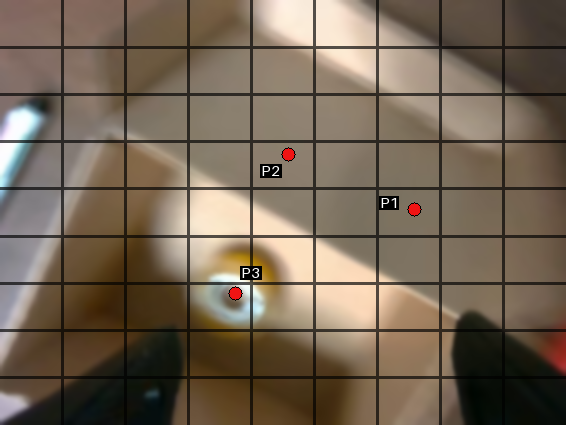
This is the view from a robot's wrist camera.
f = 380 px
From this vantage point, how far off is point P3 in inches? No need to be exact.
11
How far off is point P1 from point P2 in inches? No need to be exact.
3
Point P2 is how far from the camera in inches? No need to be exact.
8
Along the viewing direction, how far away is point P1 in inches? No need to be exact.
8
